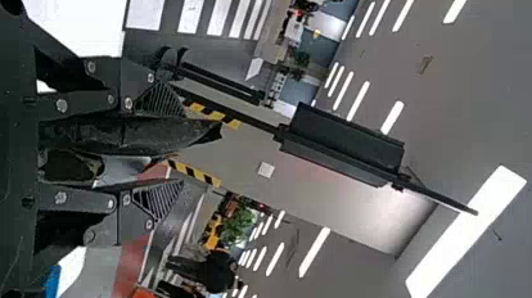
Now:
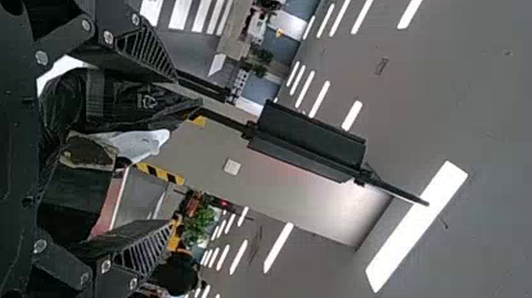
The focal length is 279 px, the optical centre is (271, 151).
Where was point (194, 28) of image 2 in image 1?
[231, 34]
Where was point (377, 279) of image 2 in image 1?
[418, 291]
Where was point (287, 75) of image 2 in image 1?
[325, 76]
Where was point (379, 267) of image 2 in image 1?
[421, 279]
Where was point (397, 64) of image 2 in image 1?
[443, 62]
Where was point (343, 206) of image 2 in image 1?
[382, 212]
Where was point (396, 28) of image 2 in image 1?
[442, 23]
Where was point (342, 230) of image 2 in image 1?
[380, 237]
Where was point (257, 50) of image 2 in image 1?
[294, 53]
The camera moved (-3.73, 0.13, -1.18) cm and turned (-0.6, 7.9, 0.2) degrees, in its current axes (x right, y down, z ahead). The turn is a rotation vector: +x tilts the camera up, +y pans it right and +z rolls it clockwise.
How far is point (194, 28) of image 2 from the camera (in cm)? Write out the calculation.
Same point in image 1: (231, 34)
Lens distortion: small
Without the rotation = (231, 34) rotated by (0.6, -7.9, -0.2) degrees = (190, 27)
Parallax in x = 190 - 194 = -4 px, too small to triangulate
Depth: about 358.1 cm
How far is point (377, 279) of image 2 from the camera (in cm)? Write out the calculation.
Same point in image 1: (418, 291)
Lens distortion: small
Without the rotation = (418, 291) rotated by (0.6, -7.9, -0.2) degrees = (372, 279)
Parallax in x = 372 - 377 = -5 px, too small to triangulate
Depth: about 236.5 cm
